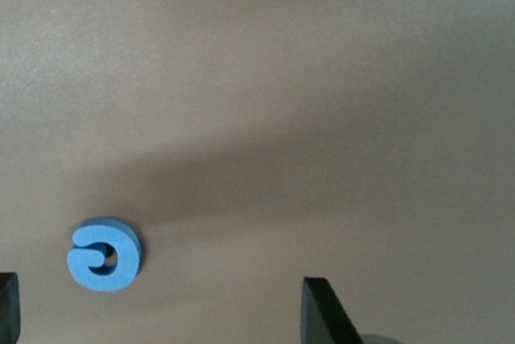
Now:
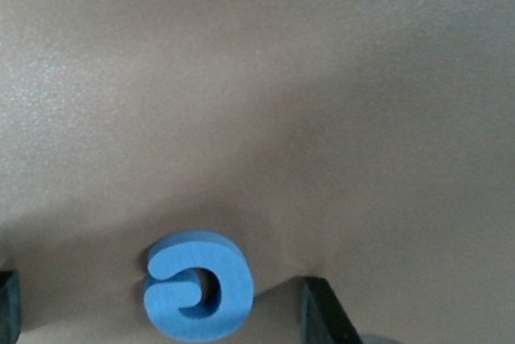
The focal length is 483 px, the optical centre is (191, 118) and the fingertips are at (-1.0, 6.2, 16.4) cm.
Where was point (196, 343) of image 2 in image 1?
[99, 290]
